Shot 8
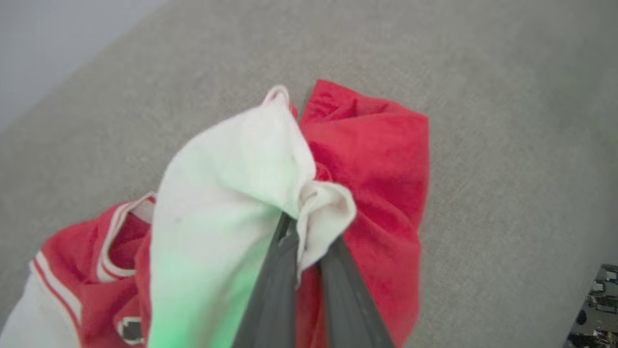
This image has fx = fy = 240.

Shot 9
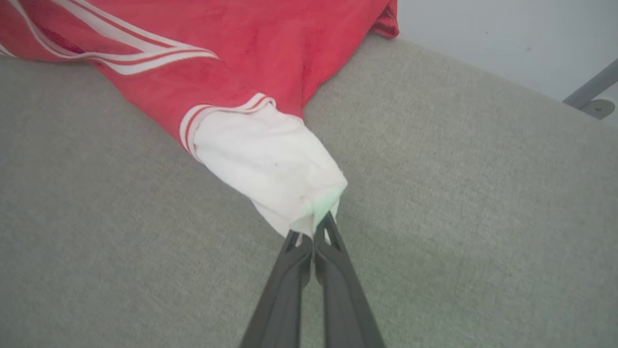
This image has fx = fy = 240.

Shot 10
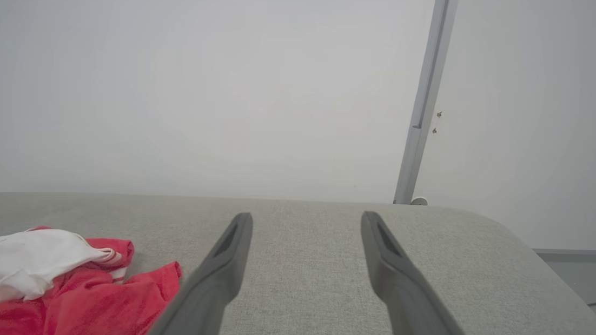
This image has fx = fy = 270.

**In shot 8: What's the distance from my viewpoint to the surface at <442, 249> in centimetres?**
17.4

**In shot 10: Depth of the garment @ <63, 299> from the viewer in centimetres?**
19.6

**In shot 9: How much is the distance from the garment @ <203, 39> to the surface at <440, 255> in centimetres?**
27.2

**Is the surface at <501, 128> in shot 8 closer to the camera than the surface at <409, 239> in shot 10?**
Yes.

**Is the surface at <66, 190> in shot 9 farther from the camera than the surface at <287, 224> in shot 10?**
No.

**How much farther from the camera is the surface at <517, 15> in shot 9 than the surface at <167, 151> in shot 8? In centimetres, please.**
13.2

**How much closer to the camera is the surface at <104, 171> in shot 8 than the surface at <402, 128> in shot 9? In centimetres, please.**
3.8

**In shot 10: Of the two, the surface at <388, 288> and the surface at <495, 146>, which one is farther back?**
surface at <495, 146>

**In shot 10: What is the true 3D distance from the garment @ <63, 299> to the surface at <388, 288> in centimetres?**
24.6

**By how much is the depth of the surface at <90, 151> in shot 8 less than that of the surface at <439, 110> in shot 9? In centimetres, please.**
4.5

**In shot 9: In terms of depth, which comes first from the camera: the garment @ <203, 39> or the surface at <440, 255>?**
surface at <440, 255>

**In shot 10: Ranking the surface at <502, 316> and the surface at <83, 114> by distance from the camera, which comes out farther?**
surface at <83, 114>

